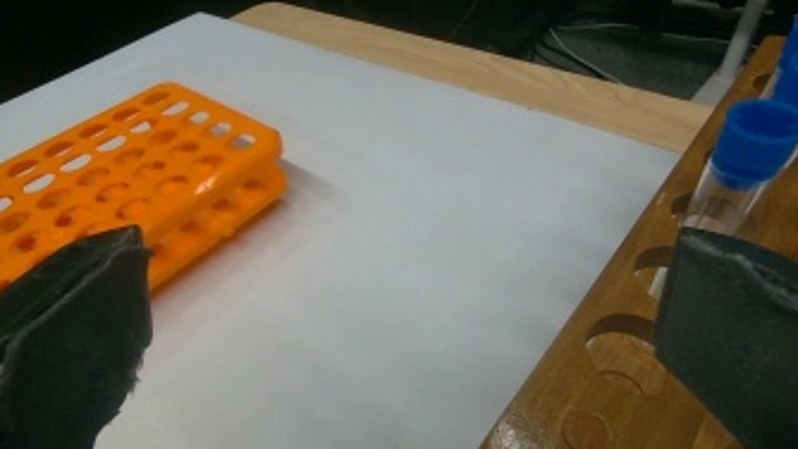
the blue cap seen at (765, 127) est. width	1.7 cm.
